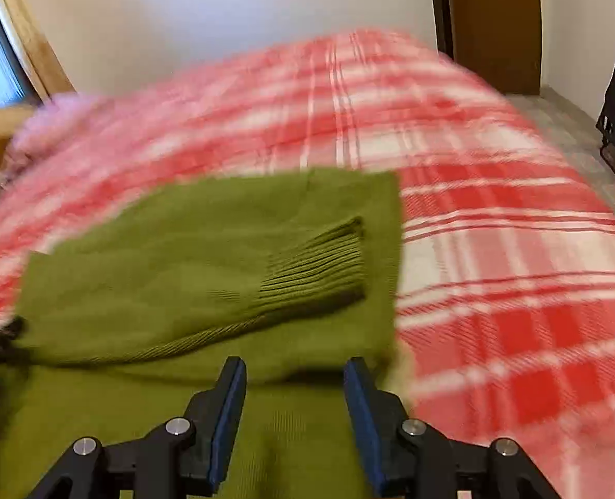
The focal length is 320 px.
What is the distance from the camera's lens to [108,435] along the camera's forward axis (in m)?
0.15

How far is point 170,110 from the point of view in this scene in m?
0.67

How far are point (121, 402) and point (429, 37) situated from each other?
244.7 centimetres

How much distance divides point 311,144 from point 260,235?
176mm

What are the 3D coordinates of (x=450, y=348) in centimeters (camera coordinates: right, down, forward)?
(8.0, 5.3, 15.9)

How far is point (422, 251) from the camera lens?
21.1cm

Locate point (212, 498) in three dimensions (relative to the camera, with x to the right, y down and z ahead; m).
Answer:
(-0.048, 0.128, 0.123)

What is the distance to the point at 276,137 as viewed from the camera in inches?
15.53

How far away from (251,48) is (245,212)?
209.1 centimetres

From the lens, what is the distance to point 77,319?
0.708ft

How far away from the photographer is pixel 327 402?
151 millimetres

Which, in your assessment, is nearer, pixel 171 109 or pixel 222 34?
pixel 171 109

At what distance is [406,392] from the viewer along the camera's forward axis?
144mm

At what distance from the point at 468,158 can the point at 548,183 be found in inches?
3.38

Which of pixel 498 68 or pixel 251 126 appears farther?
pixel 498 68

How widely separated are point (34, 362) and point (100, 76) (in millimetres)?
2440

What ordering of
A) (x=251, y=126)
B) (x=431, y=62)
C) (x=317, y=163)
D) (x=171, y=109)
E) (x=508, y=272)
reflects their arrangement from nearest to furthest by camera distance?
(x=508, y=272) < (x=317, y=163) < (x=251, y=126) < (x=431, y=62) < (x=171, y=109)

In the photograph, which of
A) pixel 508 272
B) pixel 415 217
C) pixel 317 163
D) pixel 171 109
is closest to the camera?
pixel 508 272

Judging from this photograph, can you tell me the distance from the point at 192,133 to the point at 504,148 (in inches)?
17.81

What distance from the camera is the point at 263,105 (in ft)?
1.66

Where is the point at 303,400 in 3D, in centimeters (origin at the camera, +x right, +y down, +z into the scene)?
(-0.1, 7.9, 15.4)

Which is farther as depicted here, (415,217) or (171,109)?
(171,109)

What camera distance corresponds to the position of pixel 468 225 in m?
0.22
